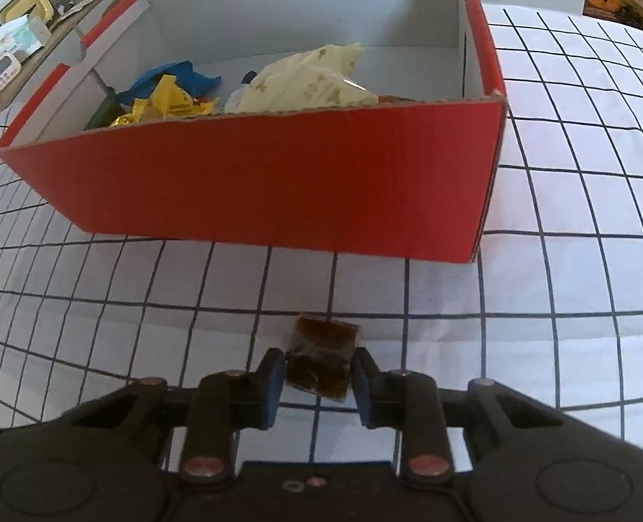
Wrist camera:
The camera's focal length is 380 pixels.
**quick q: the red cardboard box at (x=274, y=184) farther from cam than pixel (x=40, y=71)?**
no

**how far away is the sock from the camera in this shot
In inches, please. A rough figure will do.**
not in this picture

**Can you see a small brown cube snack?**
yes

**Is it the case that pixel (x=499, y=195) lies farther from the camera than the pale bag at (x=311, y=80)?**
yes

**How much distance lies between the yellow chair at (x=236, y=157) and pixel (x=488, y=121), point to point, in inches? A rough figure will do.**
yellow chair not found

